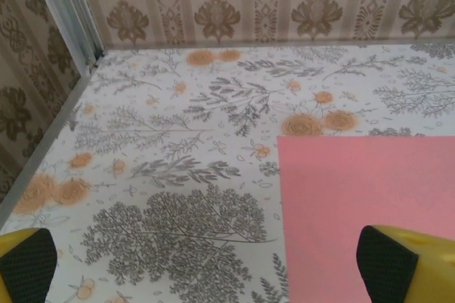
Prompt: Where is the sheet near [366, 208] left-right relative to the gripper fingers, and how far? Tell me briefly.
Response: 0.137 metres right, more or less.

Prompt: Estimate depth: the sheet near [366, 208]. Tell me briefly.
Response: About 0.261 metres.

